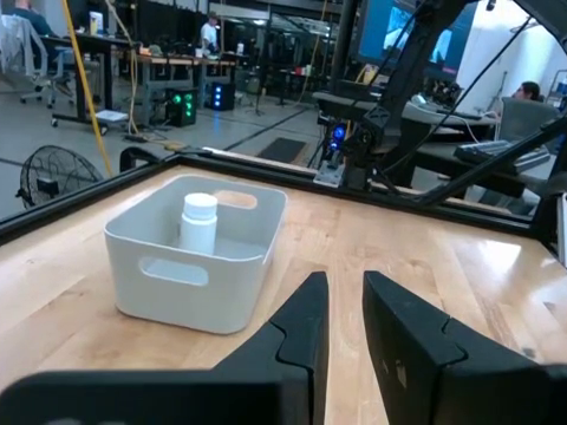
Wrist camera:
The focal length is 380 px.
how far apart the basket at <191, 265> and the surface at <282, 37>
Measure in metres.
4.388 metres
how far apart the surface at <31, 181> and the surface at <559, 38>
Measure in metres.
1.898 metres
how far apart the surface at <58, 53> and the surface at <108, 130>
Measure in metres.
1.086 metres
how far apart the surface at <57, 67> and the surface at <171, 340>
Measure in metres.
4.561 metres
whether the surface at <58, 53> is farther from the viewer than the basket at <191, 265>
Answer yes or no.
yes
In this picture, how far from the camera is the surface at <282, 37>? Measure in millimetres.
4234 millimetres
